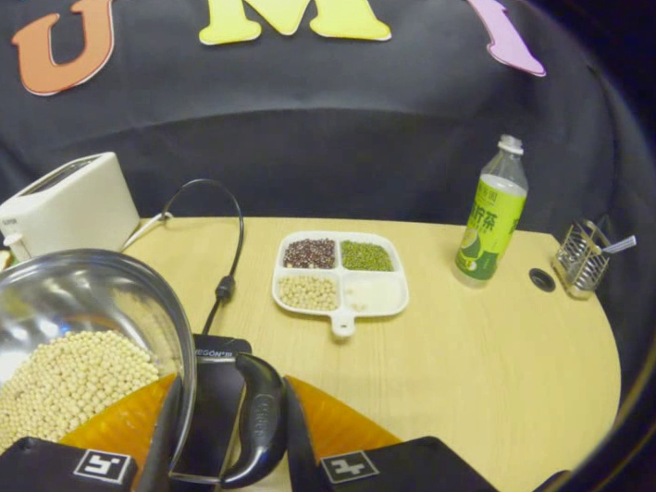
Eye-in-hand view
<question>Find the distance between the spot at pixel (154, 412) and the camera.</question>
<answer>0.087 metres</answer>
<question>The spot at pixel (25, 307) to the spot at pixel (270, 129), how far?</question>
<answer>0.531 metres</answer>
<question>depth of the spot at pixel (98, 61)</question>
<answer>0.367 metres</answer>
